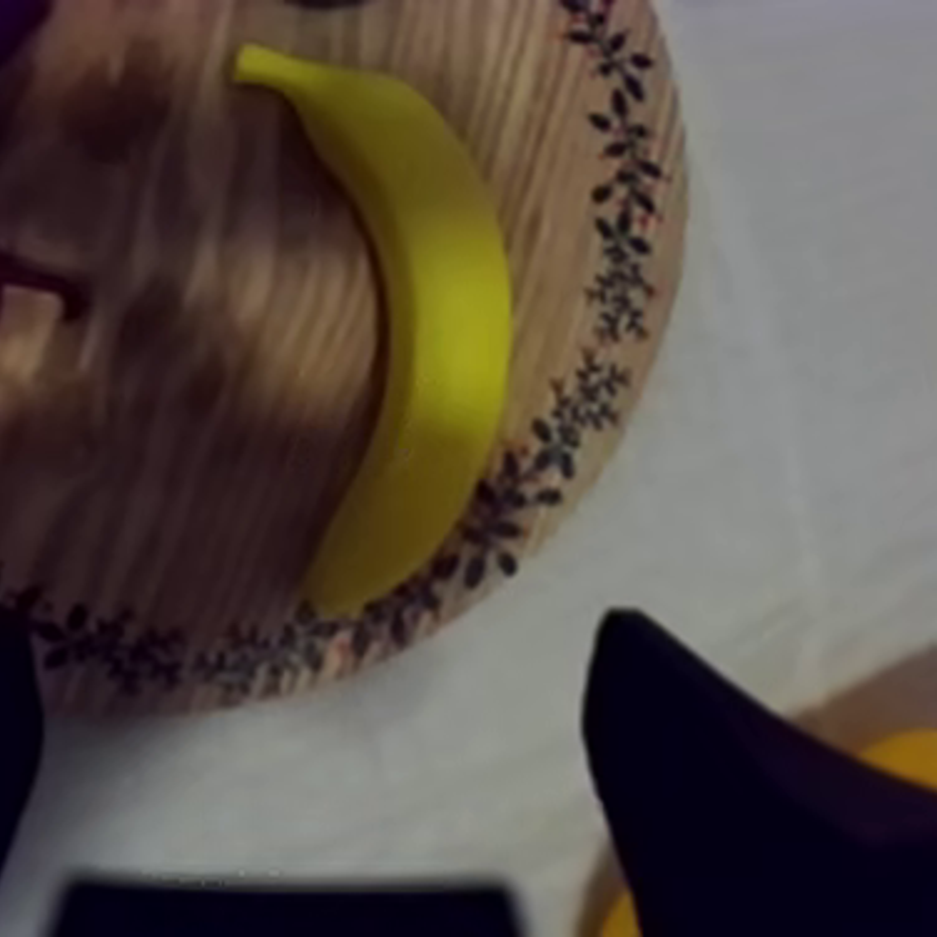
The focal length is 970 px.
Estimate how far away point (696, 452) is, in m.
0.30
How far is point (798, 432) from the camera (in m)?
0.31
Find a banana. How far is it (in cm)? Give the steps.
Location: (385, 140)
Edge pixels: (359, 74), (422, 563)
Span in pixels = √((422 - 359)² + (563 - 74)²) = 493 px
True span ≈ 12.5 cm
Distance from the camera = focal length × true span / span in pixels = 970 × 12.5 / 493 = 24.6 cm
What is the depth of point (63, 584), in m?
0.24
